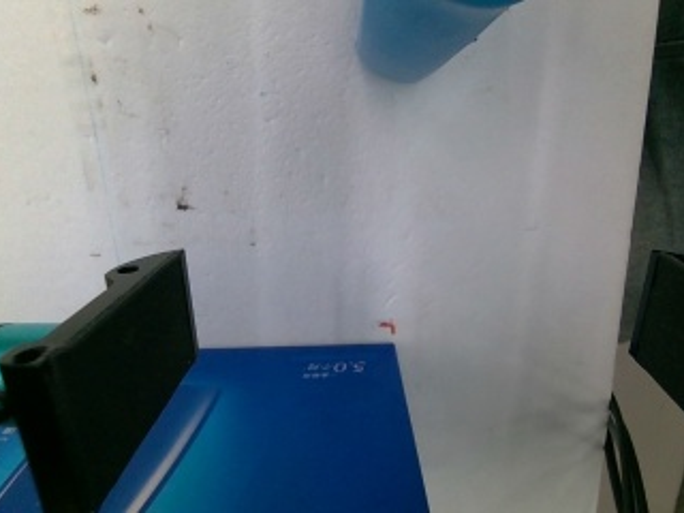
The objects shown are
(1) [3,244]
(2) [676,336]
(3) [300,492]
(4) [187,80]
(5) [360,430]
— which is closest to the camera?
(2) [676,336]

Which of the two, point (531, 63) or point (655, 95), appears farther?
point (655, 95)

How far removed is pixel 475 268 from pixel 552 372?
0.289ft

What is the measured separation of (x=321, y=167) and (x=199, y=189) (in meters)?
0.07

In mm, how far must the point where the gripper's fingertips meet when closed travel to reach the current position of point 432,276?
159

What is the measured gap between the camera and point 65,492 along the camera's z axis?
6.7 centimetres

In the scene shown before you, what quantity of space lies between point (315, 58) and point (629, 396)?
1.05m

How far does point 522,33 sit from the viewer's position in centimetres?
23.3

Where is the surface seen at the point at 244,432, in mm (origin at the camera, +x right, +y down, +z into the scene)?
(-41, 76, 201)

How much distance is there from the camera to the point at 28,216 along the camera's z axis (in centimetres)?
26.0

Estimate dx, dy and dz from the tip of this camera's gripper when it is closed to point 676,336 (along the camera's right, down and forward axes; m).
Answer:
(0.046, 0.008, -0.030)

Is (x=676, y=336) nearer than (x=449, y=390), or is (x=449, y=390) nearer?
(x=676, y=336)

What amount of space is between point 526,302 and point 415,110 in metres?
0.13

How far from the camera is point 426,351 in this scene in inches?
11.00

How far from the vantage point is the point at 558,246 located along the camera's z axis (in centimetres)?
26.3

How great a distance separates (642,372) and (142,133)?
1.07m

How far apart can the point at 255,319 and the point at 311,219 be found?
68mm

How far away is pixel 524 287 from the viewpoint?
0.882 feet

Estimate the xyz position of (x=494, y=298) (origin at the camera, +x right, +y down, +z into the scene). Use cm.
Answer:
(9.1, 2.5, 27.1)

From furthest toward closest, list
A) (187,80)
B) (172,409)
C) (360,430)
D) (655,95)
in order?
(655,95), (187,80), (172,409), (360,430)

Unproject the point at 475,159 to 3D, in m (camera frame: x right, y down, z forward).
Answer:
(0.074, -0.053, 0.250)

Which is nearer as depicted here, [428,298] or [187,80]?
[187,80]

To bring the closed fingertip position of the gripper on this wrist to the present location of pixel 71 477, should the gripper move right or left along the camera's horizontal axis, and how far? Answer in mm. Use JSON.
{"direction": "left", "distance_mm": 55}

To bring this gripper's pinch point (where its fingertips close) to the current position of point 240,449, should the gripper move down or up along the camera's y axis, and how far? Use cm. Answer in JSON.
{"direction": "down", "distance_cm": 7.1}

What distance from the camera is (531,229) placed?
0.853ft

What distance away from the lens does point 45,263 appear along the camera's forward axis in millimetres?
267

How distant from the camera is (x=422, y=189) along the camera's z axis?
255 millimetres
